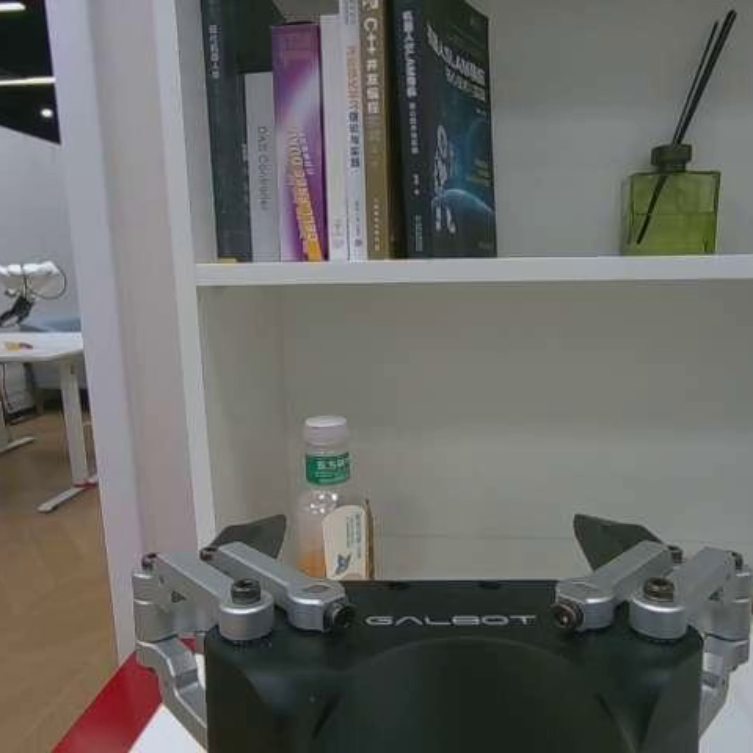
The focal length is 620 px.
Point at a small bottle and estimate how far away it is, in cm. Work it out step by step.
Location: (676, 226)
Edges: (625, 198), (717, 201)
Apparent span = √((717 - 625)² + (201 - 198)²) = 92 px
Actual span ≈ 9.4 cm
Distance from the camera = focal length · actual span / apparent span = 620 · 9.4 / 92 = 63.3 cm
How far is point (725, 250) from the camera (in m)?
0.690
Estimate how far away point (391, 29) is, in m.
0.509
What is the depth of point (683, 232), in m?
0.655
